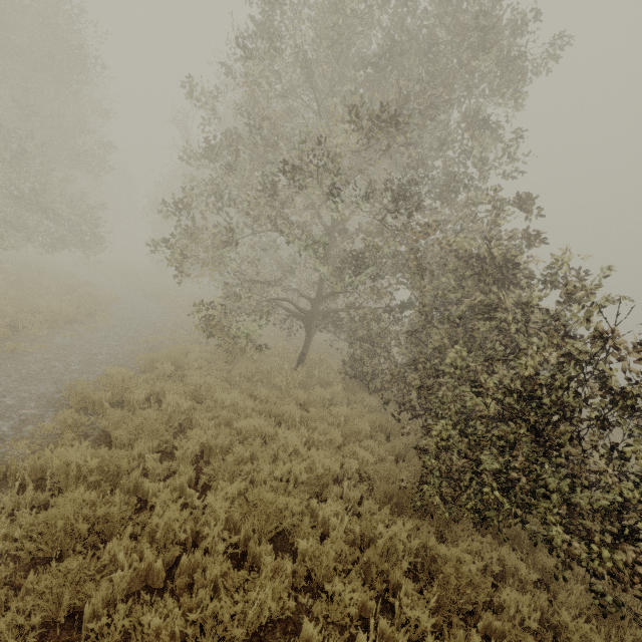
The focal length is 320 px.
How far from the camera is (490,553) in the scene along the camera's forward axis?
4645 mm

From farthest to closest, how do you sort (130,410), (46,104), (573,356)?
(46,104) > (130,410) > (573,356)

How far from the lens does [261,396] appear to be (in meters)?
8.70

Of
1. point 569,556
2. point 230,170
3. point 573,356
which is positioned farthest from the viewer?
point 230,170

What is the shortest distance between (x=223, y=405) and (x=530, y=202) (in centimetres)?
828

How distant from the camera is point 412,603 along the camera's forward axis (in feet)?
12.8

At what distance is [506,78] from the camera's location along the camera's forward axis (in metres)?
7.62

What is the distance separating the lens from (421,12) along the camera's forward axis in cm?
762

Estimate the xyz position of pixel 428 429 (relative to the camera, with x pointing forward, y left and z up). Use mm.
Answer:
(6309, -2119, -2139)

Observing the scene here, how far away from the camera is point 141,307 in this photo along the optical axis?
1709 cm

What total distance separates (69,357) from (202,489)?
6376 millimetres

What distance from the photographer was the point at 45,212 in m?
13.7

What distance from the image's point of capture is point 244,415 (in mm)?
7062

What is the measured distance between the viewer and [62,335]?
10.1 metres

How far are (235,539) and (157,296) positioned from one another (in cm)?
2008

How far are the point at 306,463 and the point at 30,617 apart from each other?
3666 mm

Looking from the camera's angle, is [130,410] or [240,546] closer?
[240,546]

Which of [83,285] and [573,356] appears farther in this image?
[83,285]

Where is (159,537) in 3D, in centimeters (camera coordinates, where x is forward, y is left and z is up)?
(379, 190, -256)

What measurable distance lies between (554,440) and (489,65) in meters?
8.54

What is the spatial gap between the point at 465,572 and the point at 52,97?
2331 centimetres

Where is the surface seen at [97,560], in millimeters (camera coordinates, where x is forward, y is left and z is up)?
(3422, 2379, -2550)

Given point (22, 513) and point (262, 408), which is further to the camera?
point (262, 408)
